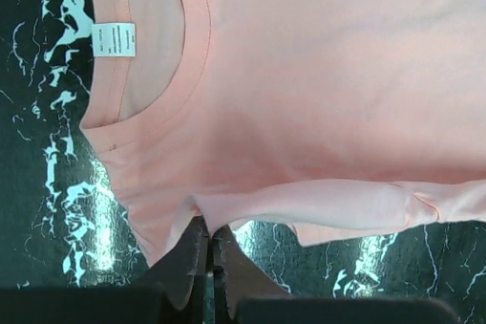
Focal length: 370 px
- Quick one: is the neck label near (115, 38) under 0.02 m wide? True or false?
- False
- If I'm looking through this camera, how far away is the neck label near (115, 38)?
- Roughly 29.2 cm
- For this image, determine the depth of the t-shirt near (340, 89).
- Roughly 31.9 cm
